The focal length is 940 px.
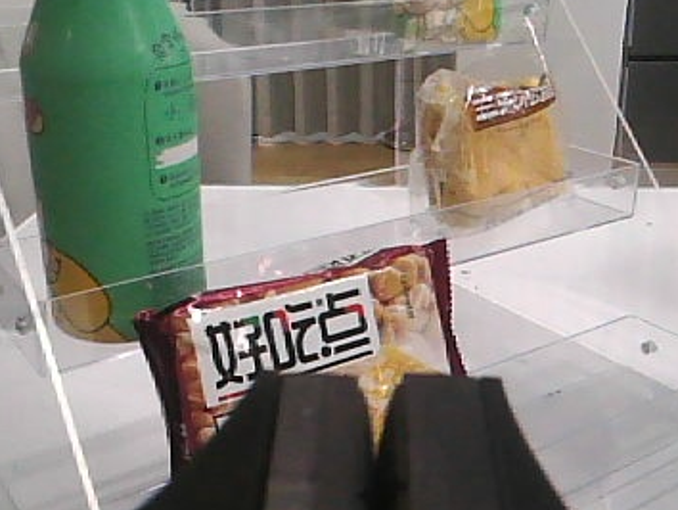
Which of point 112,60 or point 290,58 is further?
point 290,58

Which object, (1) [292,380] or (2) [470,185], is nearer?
(1) [292,380]

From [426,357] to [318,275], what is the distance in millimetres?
63

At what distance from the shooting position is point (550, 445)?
49.5cm

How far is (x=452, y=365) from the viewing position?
42.3 centimetres

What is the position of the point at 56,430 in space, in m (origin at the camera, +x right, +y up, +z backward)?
(-0.154, -0.095, -0.525)

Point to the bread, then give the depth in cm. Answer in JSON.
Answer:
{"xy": [493, 142], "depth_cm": 48.0}

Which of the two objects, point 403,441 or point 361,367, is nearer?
point 403,441

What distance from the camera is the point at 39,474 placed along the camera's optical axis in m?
0.486

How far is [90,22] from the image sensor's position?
1.149ft

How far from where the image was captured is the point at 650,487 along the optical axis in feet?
1.507

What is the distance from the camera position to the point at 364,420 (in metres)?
0.107

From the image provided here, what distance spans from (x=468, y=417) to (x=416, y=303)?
307 mm

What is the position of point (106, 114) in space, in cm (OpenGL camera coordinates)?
(-8.7, 5.3, -35.7)

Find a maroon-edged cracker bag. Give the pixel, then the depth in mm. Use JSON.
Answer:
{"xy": [313, 349], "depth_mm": 378}

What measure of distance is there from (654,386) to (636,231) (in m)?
0.282

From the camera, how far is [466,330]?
2.072ft

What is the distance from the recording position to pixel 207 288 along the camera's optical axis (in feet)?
1.285
